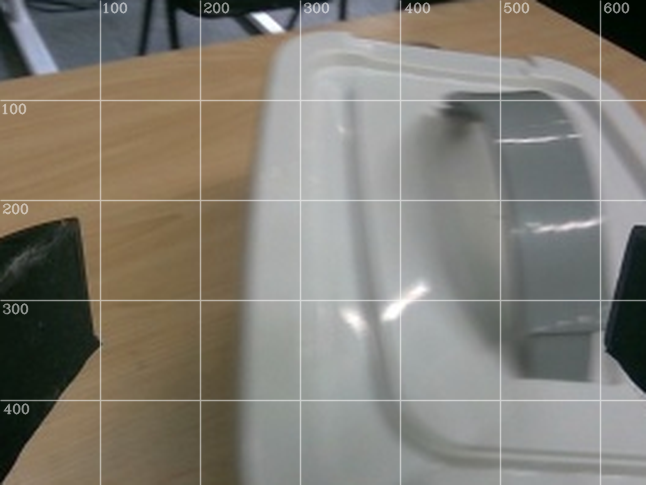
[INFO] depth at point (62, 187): 34.0 centimetres
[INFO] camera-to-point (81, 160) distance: 35.9 centimetres
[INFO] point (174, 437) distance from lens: 24.7 centimetres
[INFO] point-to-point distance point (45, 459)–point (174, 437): 5.6 centimetres
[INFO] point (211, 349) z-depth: 28.0 centimetres
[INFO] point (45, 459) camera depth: 23.1 centimetres
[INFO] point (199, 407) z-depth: 25.8 centimetres
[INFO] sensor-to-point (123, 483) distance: 23.0 centimetres
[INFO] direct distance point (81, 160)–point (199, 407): 20.1 centimetres
